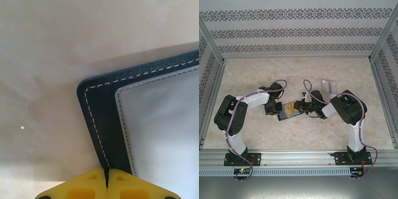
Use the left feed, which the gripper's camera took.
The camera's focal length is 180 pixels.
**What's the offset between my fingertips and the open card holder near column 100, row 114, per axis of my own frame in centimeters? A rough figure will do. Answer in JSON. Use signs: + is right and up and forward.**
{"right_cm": 0, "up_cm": 4, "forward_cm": 0}

